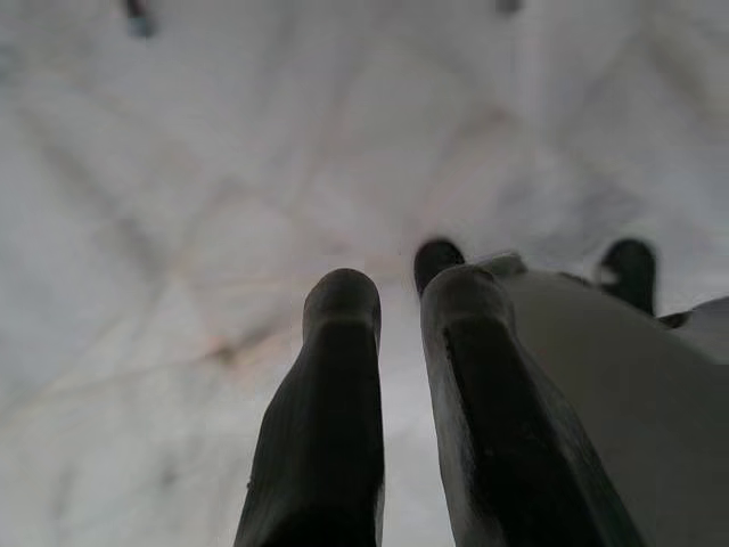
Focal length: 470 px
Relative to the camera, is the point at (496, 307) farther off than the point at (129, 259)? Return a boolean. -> false
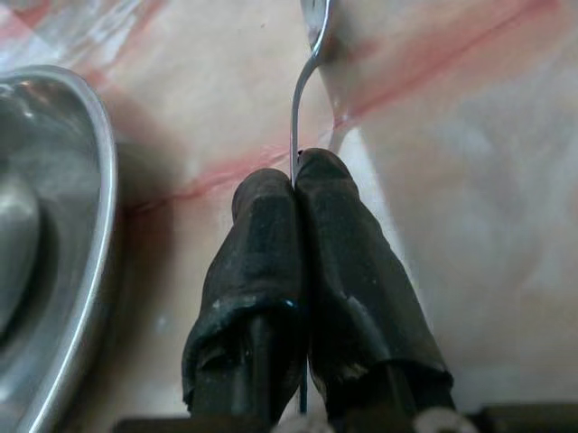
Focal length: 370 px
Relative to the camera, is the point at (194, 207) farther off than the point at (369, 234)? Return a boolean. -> true
